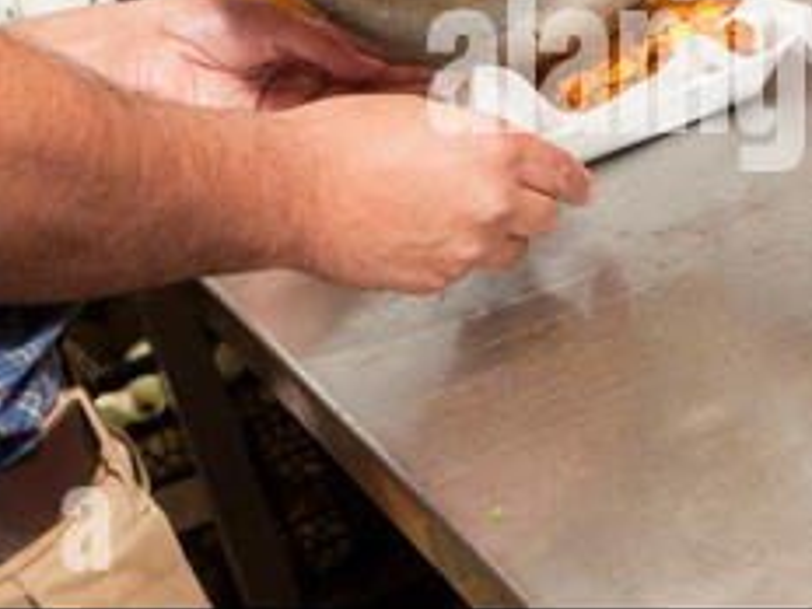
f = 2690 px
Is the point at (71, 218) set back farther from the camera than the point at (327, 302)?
No.

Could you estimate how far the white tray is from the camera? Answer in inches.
45.9

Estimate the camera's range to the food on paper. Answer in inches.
46.8

